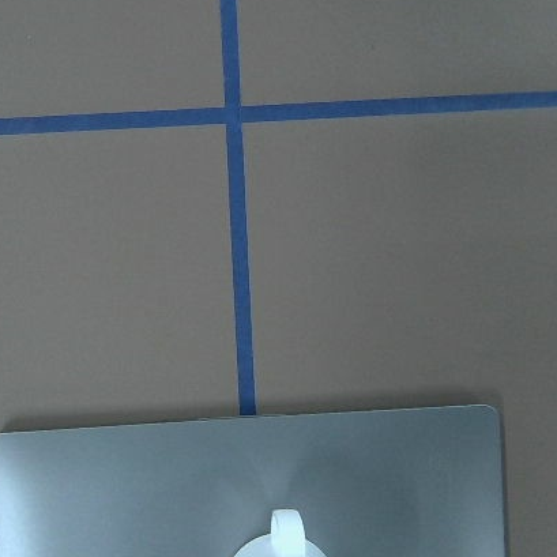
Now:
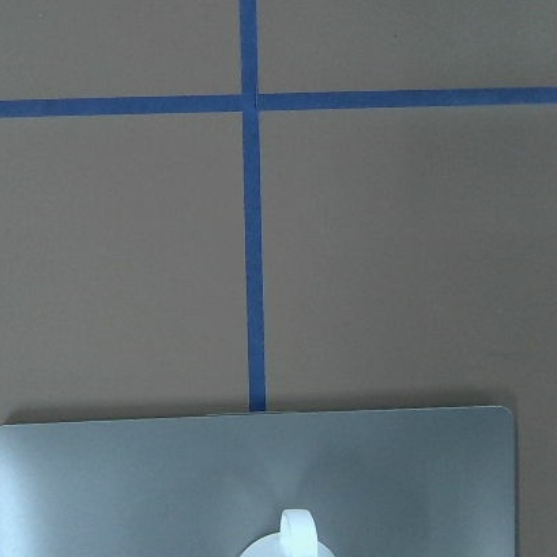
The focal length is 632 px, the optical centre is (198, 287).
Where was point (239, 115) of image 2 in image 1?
[222, 127]
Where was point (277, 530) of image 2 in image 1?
[268, 531]
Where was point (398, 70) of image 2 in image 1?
[376, 80]
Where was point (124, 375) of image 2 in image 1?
[116, 382]
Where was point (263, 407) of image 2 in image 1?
[253, 411]
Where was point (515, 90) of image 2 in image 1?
[491, 97]
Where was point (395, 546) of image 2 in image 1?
[386, 546]
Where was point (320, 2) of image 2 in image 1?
[299, 16]
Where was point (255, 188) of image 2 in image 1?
[240, 198]
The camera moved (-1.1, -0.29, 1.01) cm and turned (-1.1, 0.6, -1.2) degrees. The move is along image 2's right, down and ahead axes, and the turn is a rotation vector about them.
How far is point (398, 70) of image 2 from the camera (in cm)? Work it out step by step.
In image 1: (376, 80)
Lens distortion: small
Corrected for the turn = (376, 80) rotated by (1.1, -0.6, 1.2) degrees = (374, 71)
Disparity in x = 374 - 398 = -24 px
Pixels from centre = 374 - 198 = 176 px
Depth = (focal length * move right - pixels from centre * move ahead) / disparity = (632 * (-1.1) - 176 * 1.01) / (-24) = (-695.2 - 177.76) / (-24) = -872.96 / (-24) = 36.4 cm
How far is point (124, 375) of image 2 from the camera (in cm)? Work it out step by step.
In image 1: (116, 382)
Lens distortion: small
Corrected for the turn = (116, 382) rotated by (1.1, -0.6, 1.2) degrees = (108, 368)
Disparity in x = 108 - 124 = -16 px
Pixels from centre = 108 - 198 = -90 px
Depth = (focal length * move right - pixels from centre * move ahead) / disparity = (632 * (-1.1) - (-90) * 1.01) / (-16) = (-695.2 - (-90.9)) / (-16) = -604.3 / (-16) = 37.8 cm
